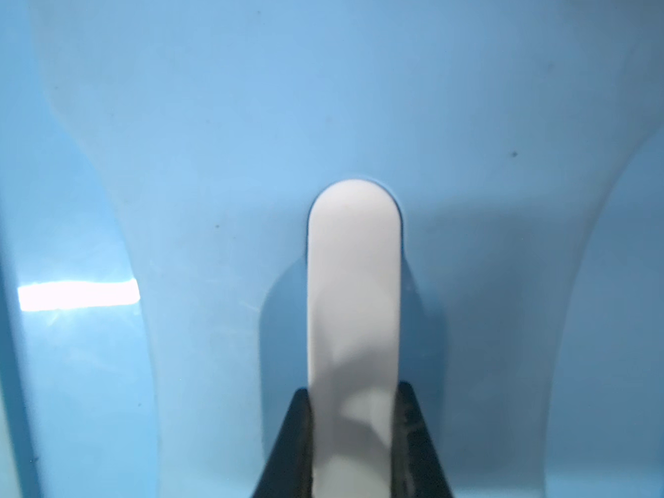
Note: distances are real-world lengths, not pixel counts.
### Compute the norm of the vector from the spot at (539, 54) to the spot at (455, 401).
I get 0.094 m.

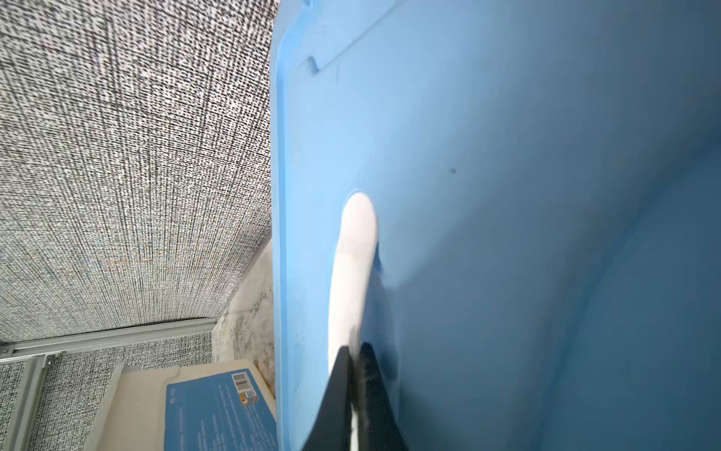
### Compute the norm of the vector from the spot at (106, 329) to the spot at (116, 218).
I get 0.596 m.

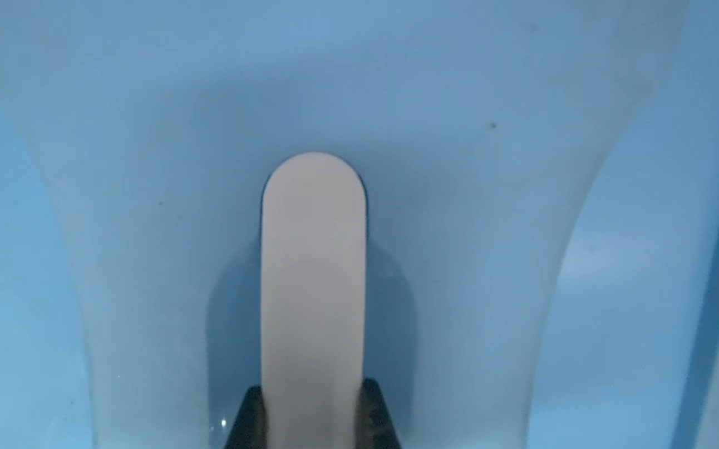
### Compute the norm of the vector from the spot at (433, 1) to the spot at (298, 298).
I get 0.069 m.

